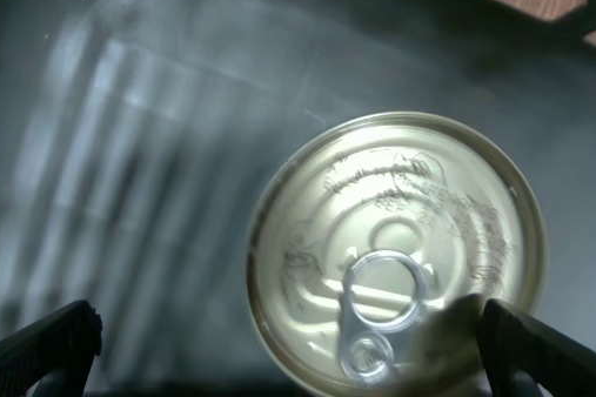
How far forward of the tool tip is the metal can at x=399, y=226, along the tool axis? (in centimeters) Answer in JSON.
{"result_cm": 3.2}

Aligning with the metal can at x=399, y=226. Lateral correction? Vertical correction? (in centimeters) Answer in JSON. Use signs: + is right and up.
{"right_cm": 3.6, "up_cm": 0.8}

